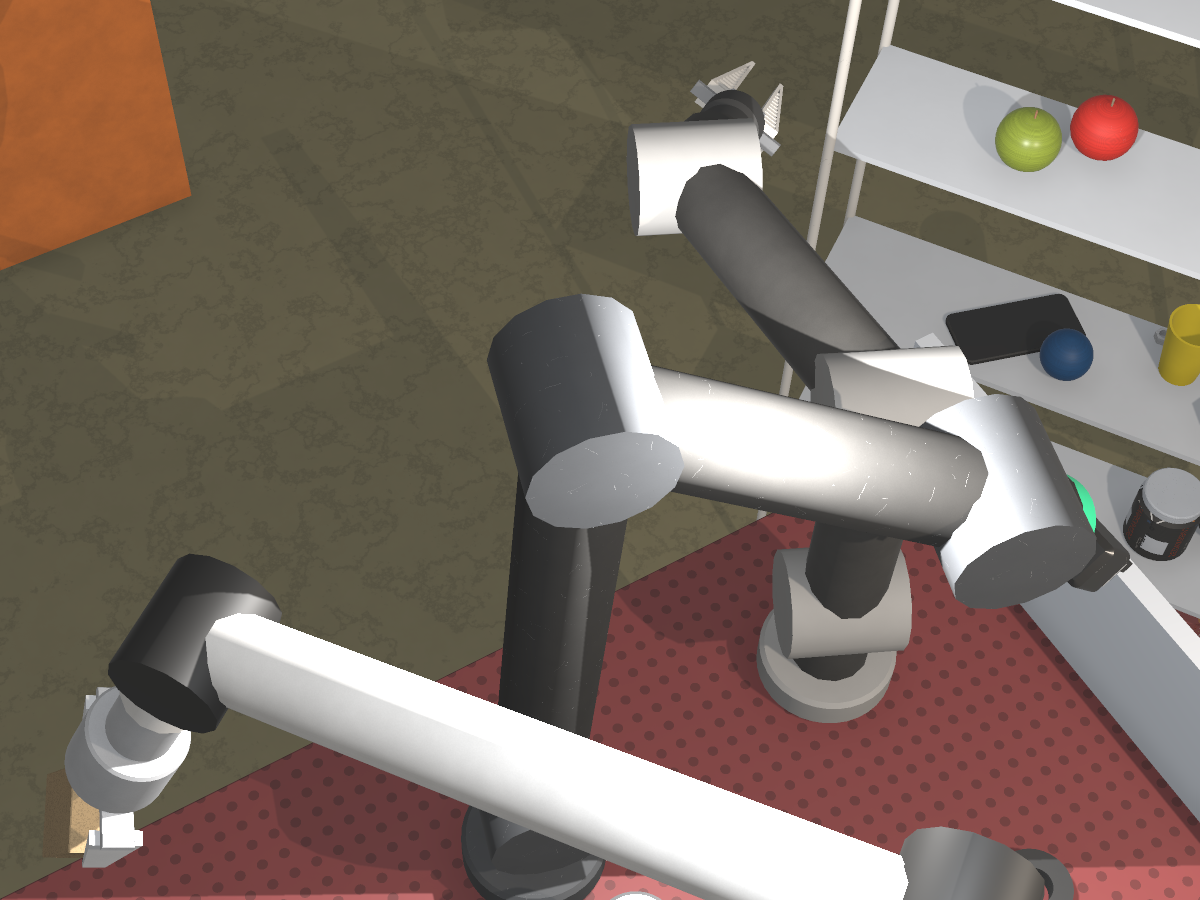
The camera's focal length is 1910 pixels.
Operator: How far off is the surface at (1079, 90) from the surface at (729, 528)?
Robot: Around 116 cm, point to point.
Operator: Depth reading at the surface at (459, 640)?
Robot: Approximately 275 cm.
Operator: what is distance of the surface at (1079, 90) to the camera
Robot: Approximately 343 cm.
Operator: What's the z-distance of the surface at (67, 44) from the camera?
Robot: Depth: 285 cm.
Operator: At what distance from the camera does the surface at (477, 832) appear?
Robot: The surface at (477, 832) sits about 160 cm away.
